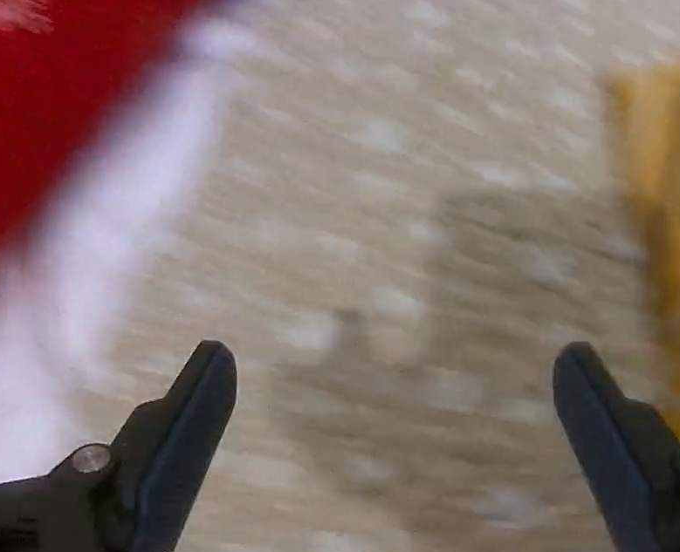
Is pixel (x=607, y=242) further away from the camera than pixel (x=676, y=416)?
yes
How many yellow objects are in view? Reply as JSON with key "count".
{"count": 1}
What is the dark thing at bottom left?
A gripper finger
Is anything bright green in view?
No, nothing bright green.
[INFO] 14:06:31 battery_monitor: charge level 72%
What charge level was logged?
The logged charge level was 72%.
